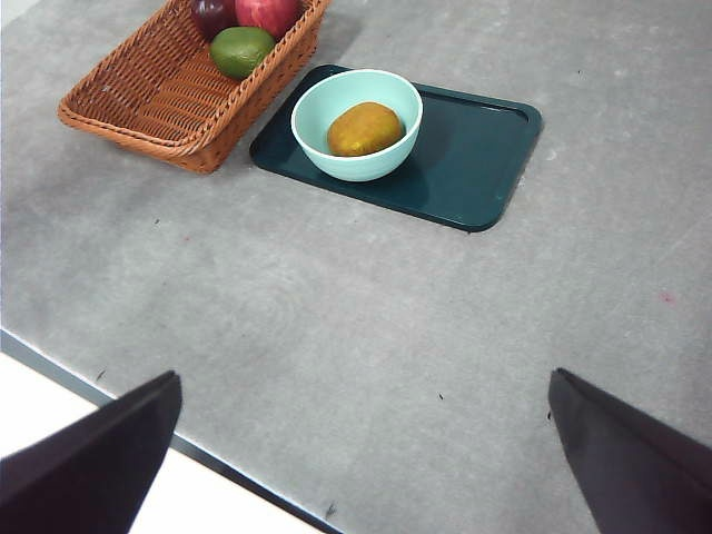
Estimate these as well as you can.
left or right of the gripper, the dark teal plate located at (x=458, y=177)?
Right, as far as I can tell.

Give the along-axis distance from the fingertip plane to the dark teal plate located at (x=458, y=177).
Roughly 36 cm ahead of the tips.

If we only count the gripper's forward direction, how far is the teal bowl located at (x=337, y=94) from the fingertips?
That'd be 41 cm.

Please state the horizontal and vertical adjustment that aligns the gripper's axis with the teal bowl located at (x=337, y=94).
It's 3 cm left and 5 cm up.

